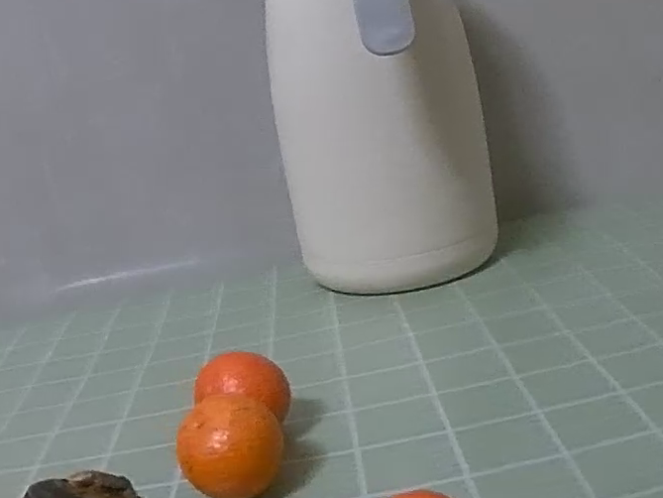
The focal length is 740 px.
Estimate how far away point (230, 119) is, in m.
0.550
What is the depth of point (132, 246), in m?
0.583
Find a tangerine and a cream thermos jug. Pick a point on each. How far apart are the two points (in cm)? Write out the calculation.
Tangerine: at (251, 374), depth ≈ 30.3 cm
Cream thermos jug: at (367, 48), depth ≈ 35.9 cm
Gap across the image ≈ 17.2 cm
Depth gap = 35.9 − 30.3 = 5.6 cm
Distance = √(gap across the image² + depth gap²) = √(17.2² + 5.6²) = 18.1 cm
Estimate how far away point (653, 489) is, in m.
0.235
